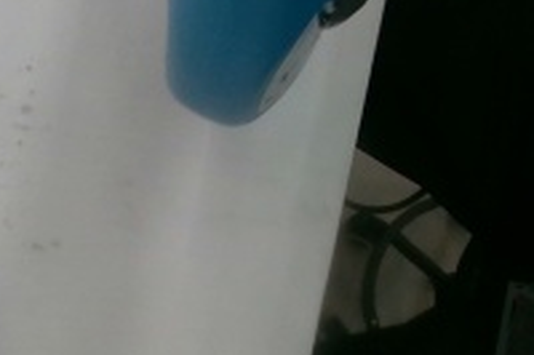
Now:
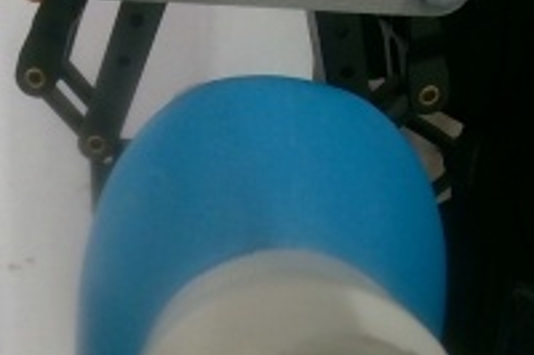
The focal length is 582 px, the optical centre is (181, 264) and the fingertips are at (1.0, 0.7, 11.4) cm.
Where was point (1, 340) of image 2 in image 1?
[3, 336]
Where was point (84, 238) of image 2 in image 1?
[114, 233]
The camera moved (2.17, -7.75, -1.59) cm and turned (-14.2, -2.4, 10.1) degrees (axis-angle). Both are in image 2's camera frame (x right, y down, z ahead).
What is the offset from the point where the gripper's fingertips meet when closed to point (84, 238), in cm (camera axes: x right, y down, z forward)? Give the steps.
Match in image 1: (114, 233)
Lens distortion: small
Without the rotation = (114, 233) rotated by (14.2, 2.4, -10.1) degrees = (119, 95)
Parallax in y = 95 - 238 = -143 px
Pixels from centre = 95 - 264 = -169 px
Depth = (focal length · move down - pixels from centre · move ahead) / parallax = (582 · (-7.75) - (-169) · (-1.59)) / (-143) = (-4510.5 - 268.71) / (-143) = -4779.21 / (-143) = 33.4 cm
Right of the camera = (x - centre x) · depth / focal length = (84 - 181) · 33.4 / 582 = -5.6 cm
Down from the camera = (y - centre y) · depth / focal length = (238 - 264) · 33.4 / 582 = -1.5 cm
Offset = (right, down, depth) - fingertips = (-5.6, -1.5, 33.4) - (1.0, 0.7, 11.4) = (-6.6, -2.2, 22.0) cm
Between the fingers? no
